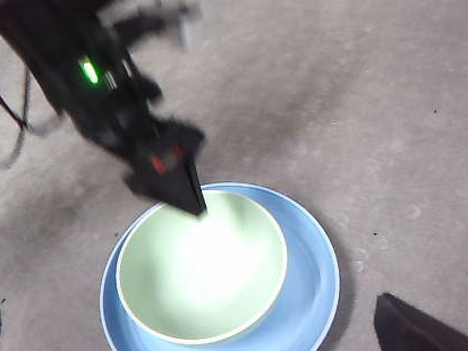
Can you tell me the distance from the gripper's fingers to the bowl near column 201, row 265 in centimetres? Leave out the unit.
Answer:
32.8
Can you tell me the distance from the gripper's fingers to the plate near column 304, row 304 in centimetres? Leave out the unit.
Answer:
31.9
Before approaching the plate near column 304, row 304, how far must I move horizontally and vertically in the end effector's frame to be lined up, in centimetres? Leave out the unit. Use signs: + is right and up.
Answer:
[9.6, -16.9]
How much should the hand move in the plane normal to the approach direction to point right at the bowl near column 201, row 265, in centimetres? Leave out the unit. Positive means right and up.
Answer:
[1.2, -15.4]
